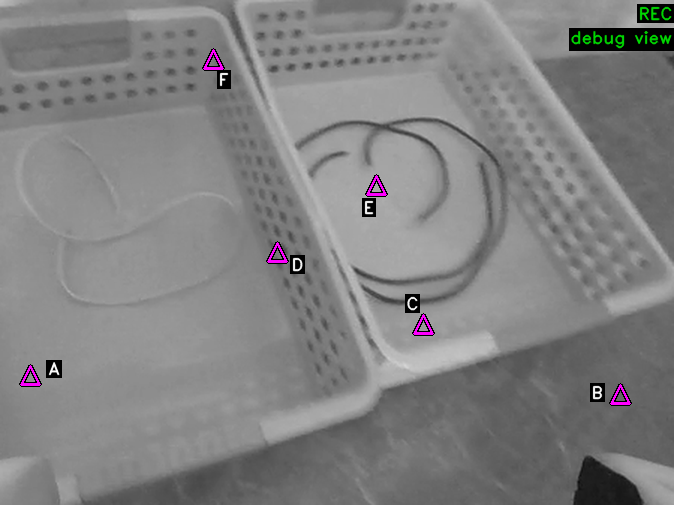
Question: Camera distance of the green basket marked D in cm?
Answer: Around 37.9 centimeters.

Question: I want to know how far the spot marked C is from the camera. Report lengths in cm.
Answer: Around 40.5 centimeters.

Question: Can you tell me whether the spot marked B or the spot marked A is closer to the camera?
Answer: The spot marked A.

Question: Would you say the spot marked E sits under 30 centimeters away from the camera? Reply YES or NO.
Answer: NO.

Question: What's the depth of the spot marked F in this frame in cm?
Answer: Around 42.2 centimeters.

